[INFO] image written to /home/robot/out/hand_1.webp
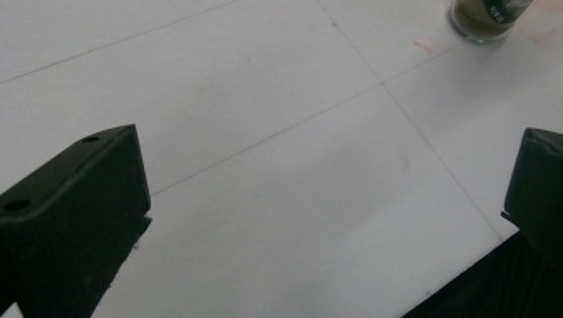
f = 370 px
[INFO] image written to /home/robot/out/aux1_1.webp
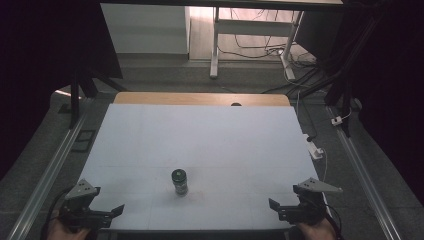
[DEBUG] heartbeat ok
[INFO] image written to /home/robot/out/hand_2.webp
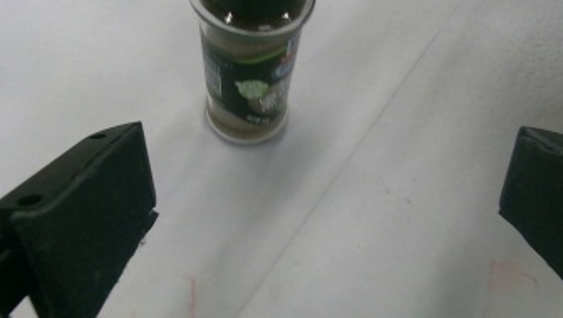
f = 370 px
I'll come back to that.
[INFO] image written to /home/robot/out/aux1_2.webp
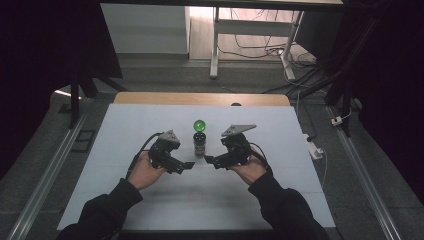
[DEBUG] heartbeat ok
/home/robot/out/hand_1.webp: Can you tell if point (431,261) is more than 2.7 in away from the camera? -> yes
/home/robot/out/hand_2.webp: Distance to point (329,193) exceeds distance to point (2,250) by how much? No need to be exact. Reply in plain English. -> 5 in.
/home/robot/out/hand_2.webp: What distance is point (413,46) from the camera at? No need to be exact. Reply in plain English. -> Looks like 9 in.
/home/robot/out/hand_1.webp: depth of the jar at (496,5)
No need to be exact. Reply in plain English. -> Estimated at 8 in.
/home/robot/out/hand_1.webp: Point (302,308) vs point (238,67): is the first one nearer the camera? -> yes
